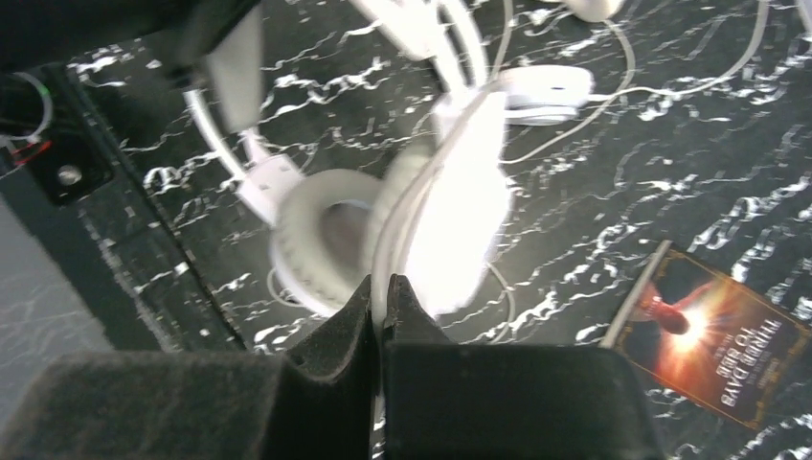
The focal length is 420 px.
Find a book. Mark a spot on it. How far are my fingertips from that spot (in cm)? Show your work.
Where the fingertips would meet: pixel (384, 283), depth ≈ 14.9 cm
Book: pixel (700, 333), depth ≈ 47.0 cm
Forward = object depth - fingertip depth = 47.0 - 14.9 = 32.1 cm
Right of the fingertips ≈ 34.4 cm
Down from the fingertips ≈ 9.5 cm
Total distance = √(forward² + right² + down²) = √(32.1² + 34.4² + 9.5²) = 48.0 cm
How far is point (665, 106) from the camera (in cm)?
44.7
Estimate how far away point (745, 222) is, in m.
0.466
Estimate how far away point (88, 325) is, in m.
0.451
